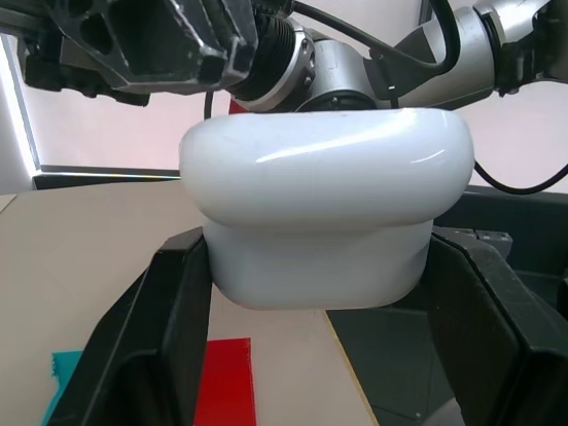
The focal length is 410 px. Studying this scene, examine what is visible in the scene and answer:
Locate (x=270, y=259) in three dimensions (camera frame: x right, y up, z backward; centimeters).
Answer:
(-0.3, -1.0, -8.6)

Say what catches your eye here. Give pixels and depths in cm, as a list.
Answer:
- white case (325, 217): 7.3 cm

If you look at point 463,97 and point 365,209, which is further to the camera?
point 463,97

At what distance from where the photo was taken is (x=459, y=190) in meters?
0.073

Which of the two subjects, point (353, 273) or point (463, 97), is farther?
point (463, 97)

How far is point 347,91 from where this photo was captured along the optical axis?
25.8cm

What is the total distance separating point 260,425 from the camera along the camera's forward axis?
0.270 metres

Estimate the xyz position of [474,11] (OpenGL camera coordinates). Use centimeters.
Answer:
(13.0, 13.8, -27.9)

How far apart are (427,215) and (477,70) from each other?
0.829 ft

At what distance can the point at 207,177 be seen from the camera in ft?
0.234

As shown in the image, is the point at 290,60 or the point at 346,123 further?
the point at 290,60

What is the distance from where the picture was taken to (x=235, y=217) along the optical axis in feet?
0.240

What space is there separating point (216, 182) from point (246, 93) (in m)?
0.190

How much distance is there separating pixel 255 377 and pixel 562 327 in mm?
276

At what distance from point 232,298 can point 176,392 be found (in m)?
0.031

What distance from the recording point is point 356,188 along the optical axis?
6.9 cm

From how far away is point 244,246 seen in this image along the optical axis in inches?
3.32

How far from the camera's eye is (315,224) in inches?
2.93
